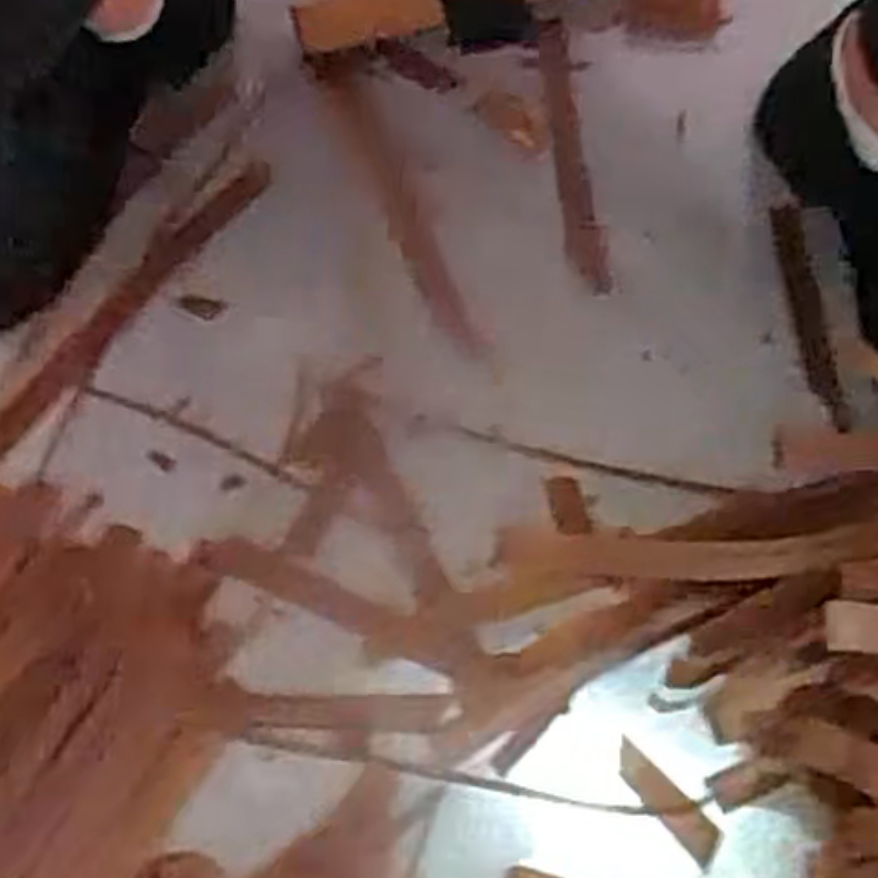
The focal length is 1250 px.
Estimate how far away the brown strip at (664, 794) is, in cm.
53.9
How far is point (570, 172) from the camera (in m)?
0.694
